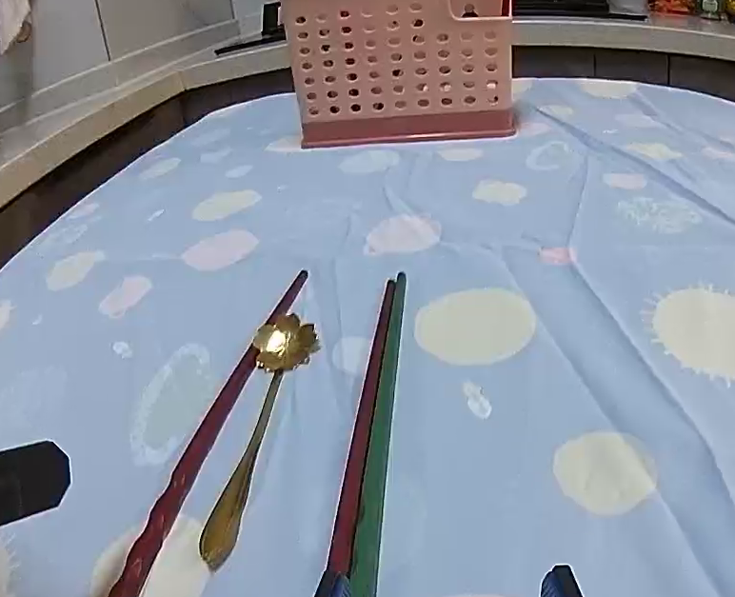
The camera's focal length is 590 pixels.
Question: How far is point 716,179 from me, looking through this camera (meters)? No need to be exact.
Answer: 0.37 m

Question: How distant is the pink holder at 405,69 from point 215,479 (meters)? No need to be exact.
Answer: 0.38 m

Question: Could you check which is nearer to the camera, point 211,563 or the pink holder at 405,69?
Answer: point 211,563

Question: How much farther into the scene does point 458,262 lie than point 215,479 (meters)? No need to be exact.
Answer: 0.10 m

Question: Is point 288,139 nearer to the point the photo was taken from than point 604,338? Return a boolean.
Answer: false

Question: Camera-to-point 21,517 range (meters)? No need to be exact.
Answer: 0.13 m

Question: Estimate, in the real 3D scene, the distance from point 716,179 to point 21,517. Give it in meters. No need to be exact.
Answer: 0.44 m

